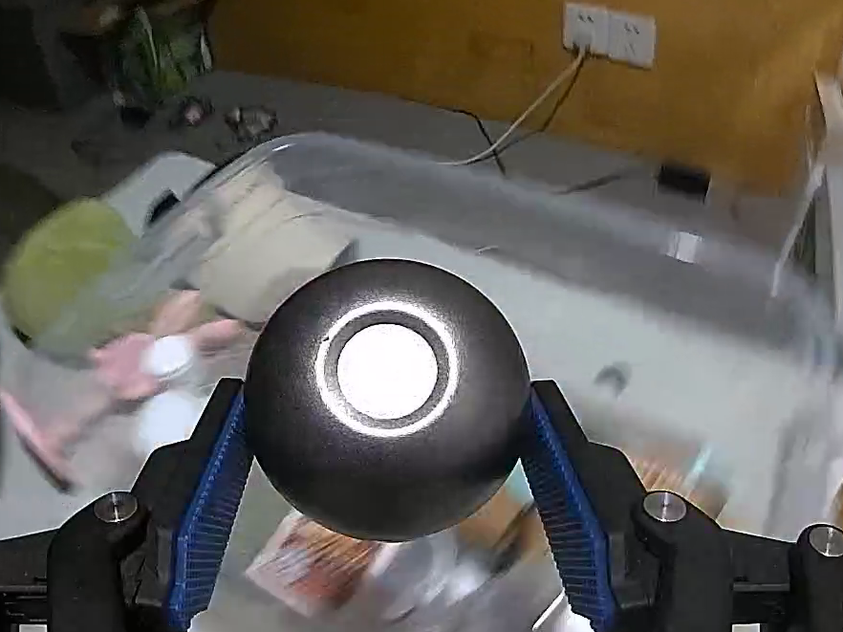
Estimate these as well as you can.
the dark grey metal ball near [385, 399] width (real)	0.049 m.
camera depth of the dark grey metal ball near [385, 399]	0.097 m.
